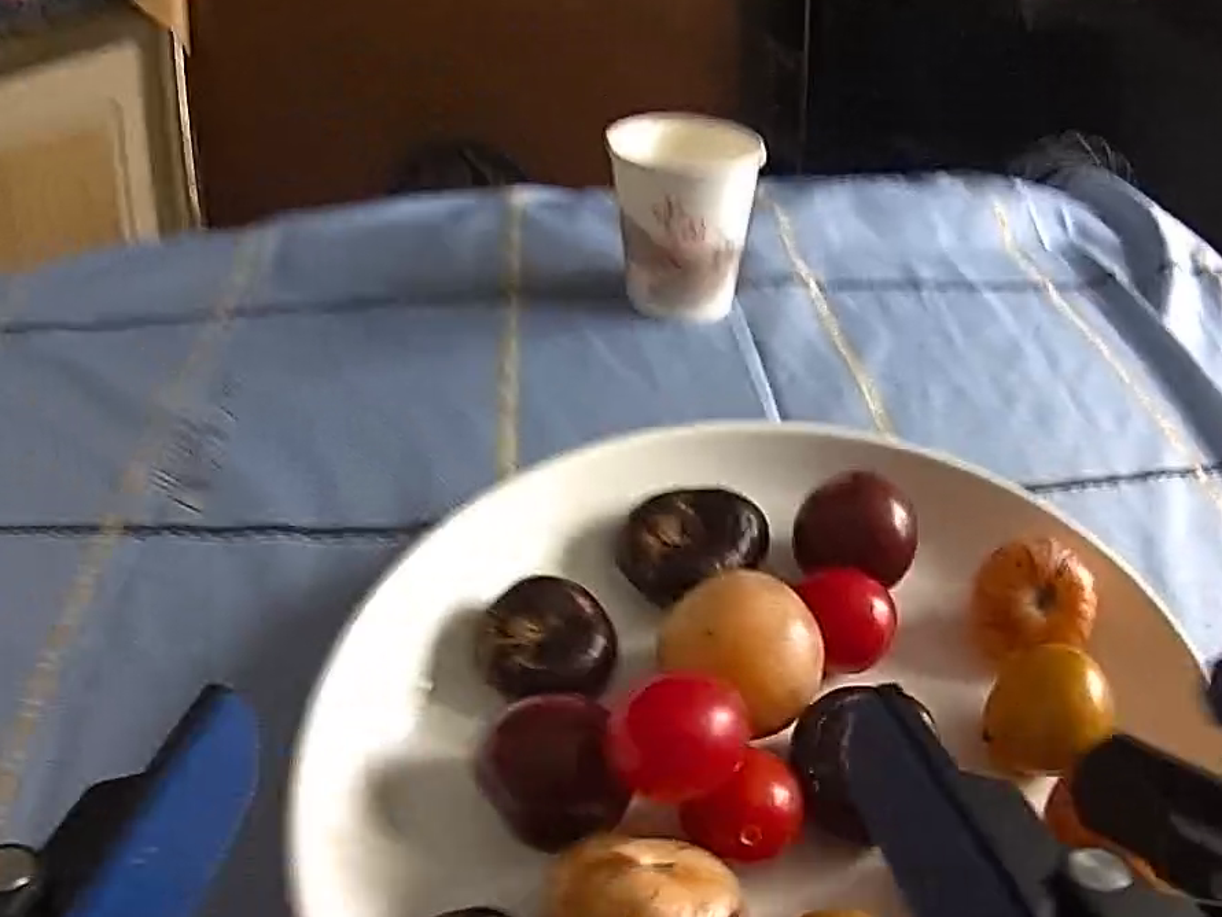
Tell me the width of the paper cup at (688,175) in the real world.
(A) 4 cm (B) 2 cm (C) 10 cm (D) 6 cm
D

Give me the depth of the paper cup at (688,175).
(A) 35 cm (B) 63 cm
A

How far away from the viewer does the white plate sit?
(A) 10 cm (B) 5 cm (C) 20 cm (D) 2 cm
C

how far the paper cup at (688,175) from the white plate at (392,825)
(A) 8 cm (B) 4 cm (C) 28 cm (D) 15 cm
C

